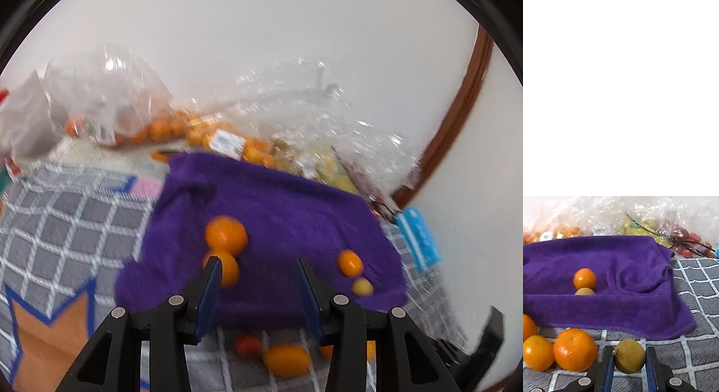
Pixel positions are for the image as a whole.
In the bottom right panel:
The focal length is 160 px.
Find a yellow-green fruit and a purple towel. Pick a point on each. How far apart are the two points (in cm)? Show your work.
Yellow-green fruit: at (629, 356), depth ≈ 10.7 cm
Purple towel: at (579, 311), depth ≈ 16.5 cm
Offset across the image ≈ 6.1 cm
Depth offset = 16.5 - 10.7 = 5.8 cm
Distance = sqrt(offset across the image^2 + depth offset^2) = sqrt(6.1^2 + 5.8^2) = 8.4 cm
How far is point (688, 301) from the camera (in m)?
0.20
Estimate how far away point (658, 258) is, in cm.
22.9
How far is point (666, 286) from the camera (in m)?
0.18
